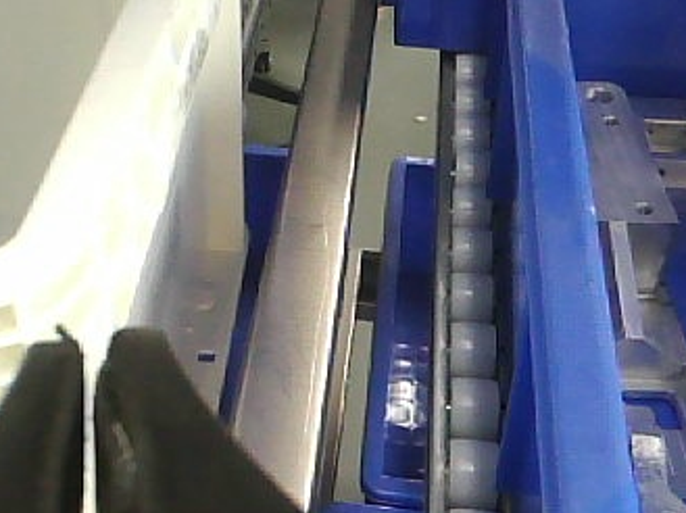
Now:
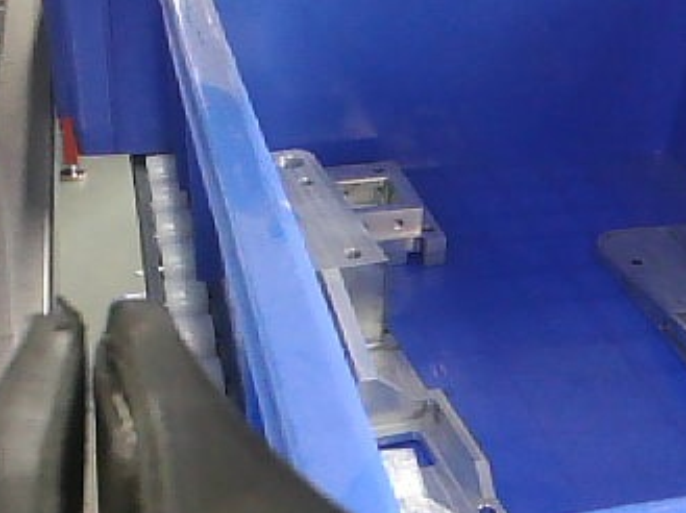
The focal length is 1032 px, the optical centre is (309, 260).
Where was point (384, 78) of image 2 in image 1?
out of view
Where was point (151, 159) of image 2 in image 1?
[461, 57]
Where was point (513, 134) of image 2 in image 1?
out of view
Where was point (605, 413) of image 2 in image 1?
out of view
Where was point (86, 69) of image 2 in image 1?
out of view
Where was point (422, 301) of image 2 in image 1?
out of view
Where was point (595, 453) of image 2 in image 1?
out of view
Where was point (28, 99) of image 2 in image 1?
out of view
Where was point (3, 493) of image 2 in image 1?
on the gripper
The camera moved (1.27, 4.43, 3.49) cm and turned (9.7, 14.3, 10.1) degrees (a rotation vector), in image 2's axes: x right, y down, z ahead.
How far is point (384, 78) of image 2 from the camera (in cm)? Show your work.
In image 1: out of view, so can't triangulate
Depth by eye ≈ 56.7 cm
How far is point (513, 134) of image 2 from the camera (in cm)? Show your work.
In image 1: out of view, so can't triangulate
Depth by eye ≈ 59.8 cm
